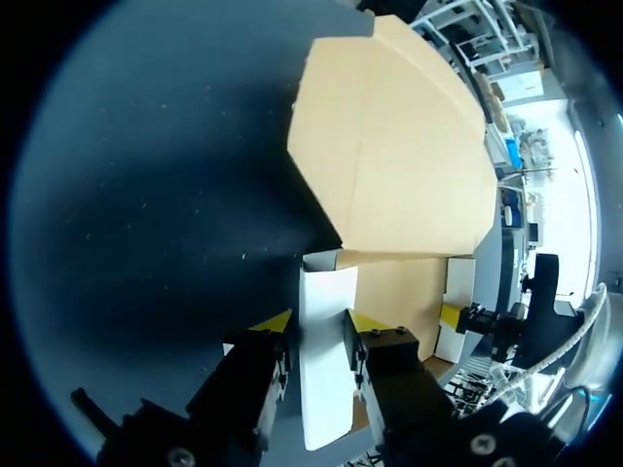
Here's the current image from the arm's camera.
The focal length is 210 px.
- I'm checking: the point at column 218, row 105 further than 5 cm from the camera? (Y/N)
- Y
- Please report the distance between the lens and the point at column 246, row 314. Answer in a sentence.
- Seen from the camera, the point at column 246, row 314 lies at a depth of 11.0 cm.
- Estimate, in the real 3D scene, the distance from the point at column 194, row 315 to the point at column 246, row 314. Reply in plain English.
- Straight-line distance, the point at column 194, row 315 to the point at column 246, row 314: 3.2 cm.
